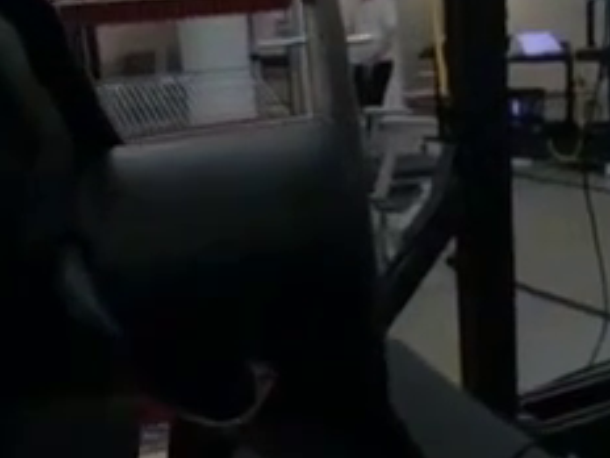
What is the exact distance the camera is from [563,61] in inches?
200.64

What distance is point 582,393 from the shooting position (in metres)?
0.745

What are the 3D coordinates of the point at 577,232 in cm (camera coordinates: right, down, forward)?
(127.9, 1.9, 404.1)

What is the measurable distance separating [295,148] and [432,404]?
0.122 feet

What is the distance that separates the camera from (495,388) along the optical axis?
2.155 ft

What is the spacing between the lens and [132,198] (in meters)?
0.105

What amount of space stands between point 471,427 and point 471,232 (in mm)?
558

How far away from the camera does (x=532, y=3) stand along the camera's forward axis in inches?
204.91

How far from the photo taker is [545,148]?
506.4 centimetres

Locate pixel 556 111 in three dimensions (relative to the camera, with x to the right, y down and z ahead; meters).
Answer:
(1.478, -0.690, 5.057)

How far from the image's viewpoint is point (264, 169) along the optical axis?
0.105m

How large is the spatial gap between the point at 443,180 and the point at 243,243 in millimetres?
531

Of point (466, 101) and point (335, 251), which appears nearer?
point (335, 251)

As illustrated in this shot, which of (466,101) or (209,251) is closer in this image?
(209,251)

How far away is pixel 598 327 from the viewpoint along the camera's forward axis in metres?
3.024

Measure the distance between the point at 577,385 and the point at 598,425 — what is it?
6.0 cm

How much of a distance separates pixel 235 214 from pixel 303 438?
1.35 inches

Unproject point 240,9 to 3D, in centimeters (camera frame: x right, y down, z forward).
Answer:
(-15.2, -51.1, 198.1)

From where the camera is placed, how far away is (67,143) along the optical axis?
4.51 inches

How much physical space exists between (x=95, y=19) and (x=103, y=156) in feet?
5.961
